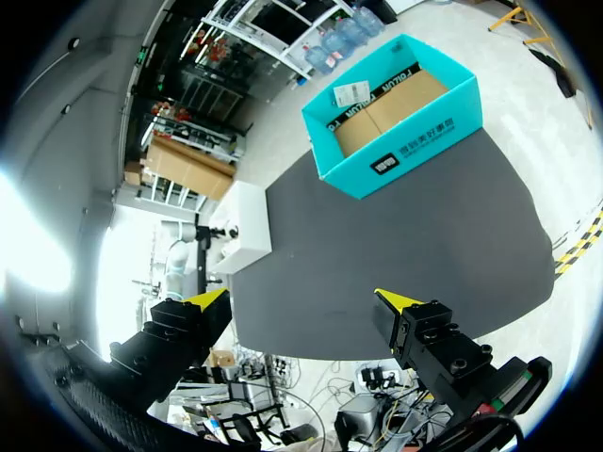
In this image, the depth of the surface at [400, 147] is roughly thirty-four centimetres.
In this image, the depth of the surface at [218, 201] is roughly three hundred eighty-nine centimetres.
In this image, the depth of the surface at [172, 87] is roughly three hundred twenty-four centimetres.
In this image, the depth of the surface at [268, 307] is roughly seventy-two centimetres.
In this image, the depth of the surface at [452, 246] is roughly thirty-two centimetres.
